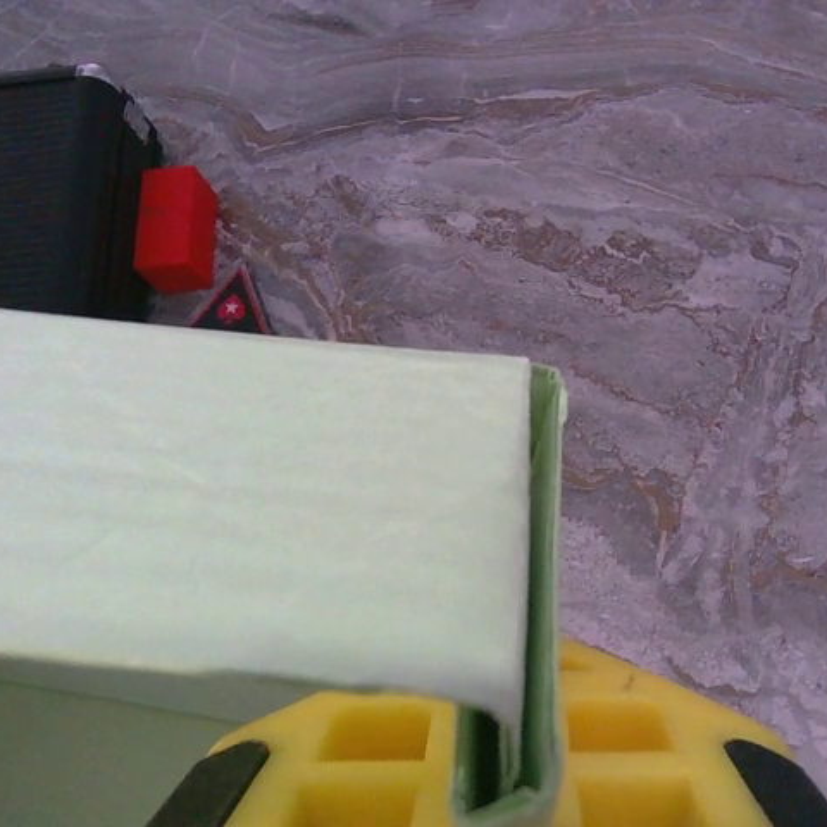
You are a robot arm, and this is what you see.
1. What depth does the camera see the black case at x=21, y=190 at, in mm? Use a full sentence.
Seen from the camera, the black case at x=21, y=190 lies at a depth of 319 millimetres.
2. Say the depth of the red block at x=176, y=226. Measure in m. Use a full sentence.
Relative to the camera, the red block at x=176, y=226 sits at a depth of 0.350 metres.
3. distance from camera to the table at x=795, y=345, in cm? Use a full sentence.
In camera coordinates, the table at x=795, y=345 has a depth of 33.6 centimetres.
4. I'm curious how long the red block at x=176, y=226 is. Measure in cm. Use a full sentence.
The true length of the red block at x=176, y=226, not its pixel size, is 6.8 centimetres.
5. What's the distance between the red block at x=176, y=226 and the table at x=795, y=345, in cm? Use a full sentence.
The actual distance between the red block at x=176, y=226 and the table at x=795, y=345 is close to 32.4 centimetres.
